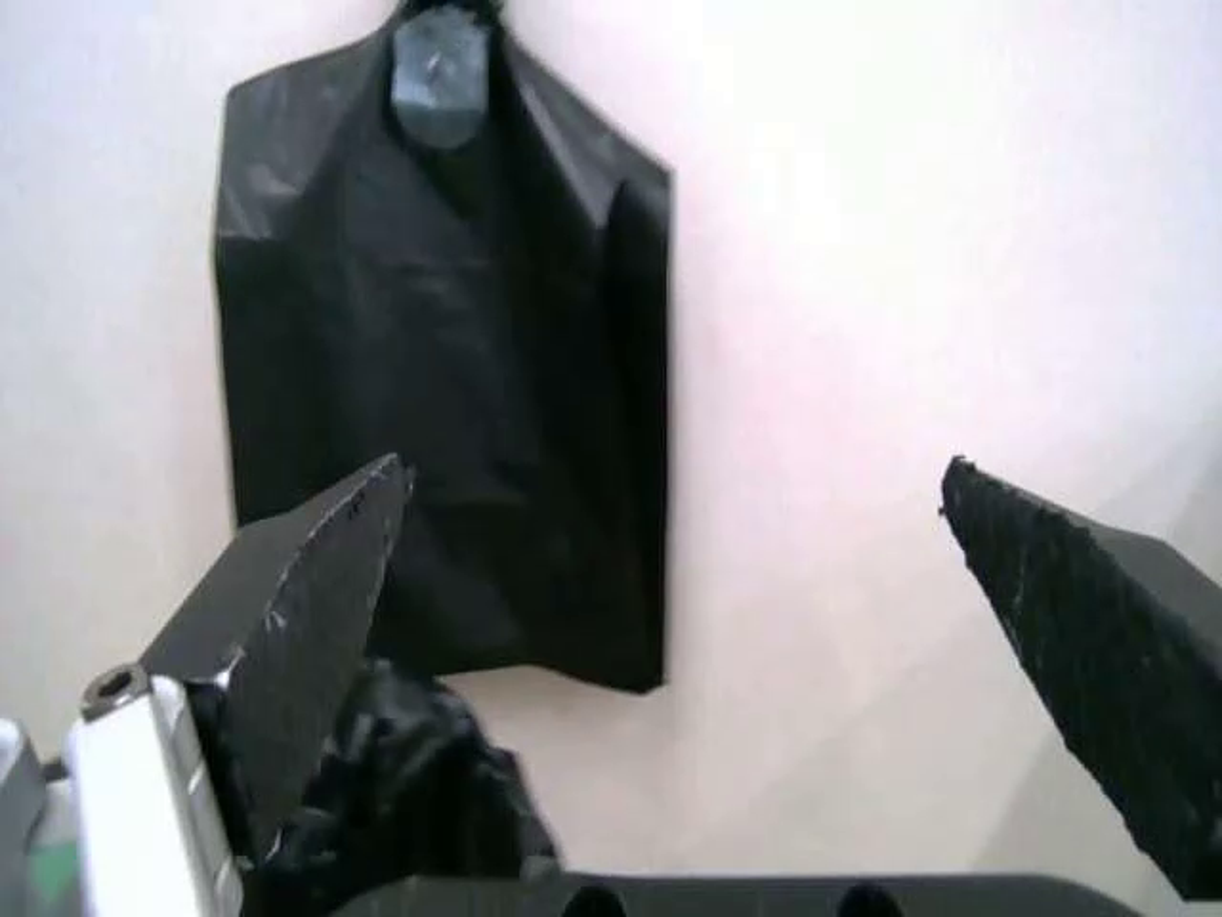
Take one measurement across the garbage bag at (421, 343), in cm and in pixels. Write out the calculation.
Actual size ≈ 29.7 cm
Edge pixels: (222, 341), (665, 347)
Apparent size = √((665 − 222)² + (347 − 341)²) = 443 px
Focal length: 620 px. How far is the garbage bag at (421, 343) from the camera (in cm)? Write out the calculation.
Distance from the camera = focal length × actual size / apparent size = 620 × 29.7 / 443 = 41.6 cm
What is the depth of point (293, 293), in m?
0.416
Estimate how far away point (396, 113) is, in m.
0.407
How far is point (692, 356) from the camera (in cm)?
46.5
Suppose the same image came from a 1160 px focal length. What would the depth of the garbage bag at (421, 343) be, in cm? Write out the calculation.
Distance from the camera = focal length × actual size / apparent size = 1160 × 29.7 / 443 = 77.8 cm
